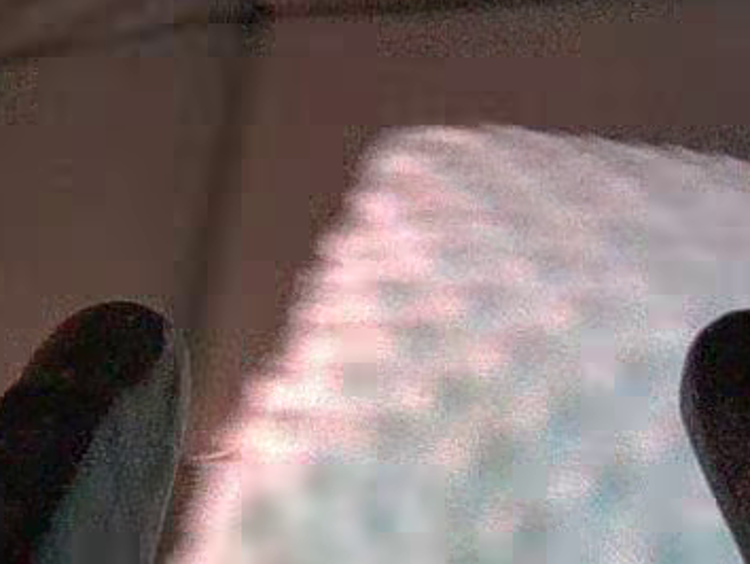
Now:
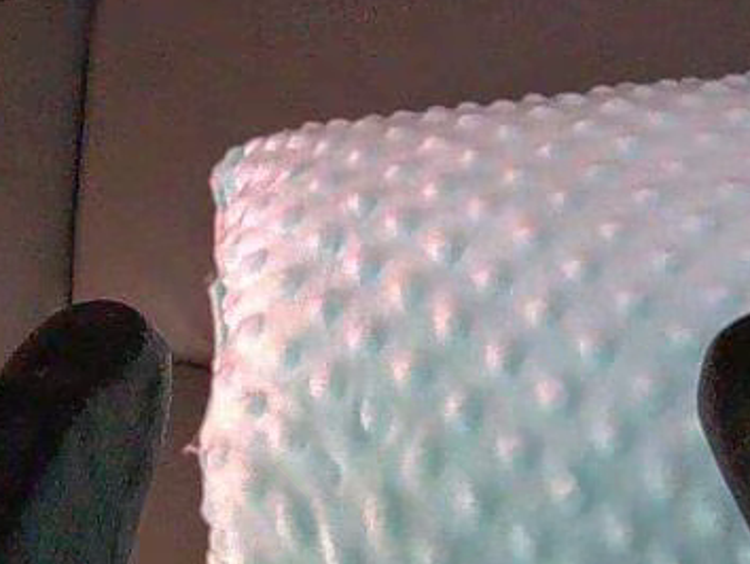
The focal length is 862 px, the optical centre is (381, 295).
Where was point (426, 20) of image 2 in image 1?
[647, 81]
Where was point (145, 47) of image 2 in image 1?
[307, 94]
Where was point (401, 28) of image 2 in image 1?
[614, 89]
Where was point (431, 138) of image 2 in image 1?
moved
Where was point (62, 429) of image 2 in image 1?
on the gripper
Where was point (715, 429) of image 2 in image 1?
on the gripper
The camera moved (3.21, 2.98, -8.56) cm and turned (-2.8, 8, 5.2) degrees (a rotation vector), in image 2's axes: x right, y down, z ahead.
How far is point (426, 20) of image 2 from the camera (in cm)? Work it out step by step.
Match in image 1: (647, 81)
Lens distortion: small
Corrected for the turn = (647, 81) rotated by (2.8, -8, -5.2) degrees = (501, 25)
Parallax in x = 501 − 426 = 75 px
Pixels from centre = 501 − 381 = 120 px
Depth = (focal length × move right − pixels from centre × move ahead) / parallax = (862 × 3.21 − 120 × (-8.56)) / 75 = (2767.02 − (-1027.2)) / 75 = 3794.22 / 75 = 50.6 cm
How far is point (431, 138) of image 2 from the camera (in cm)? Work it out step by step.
Match in image 1: it moved, so can't triangulate
Depth ≈ 26.5 cm
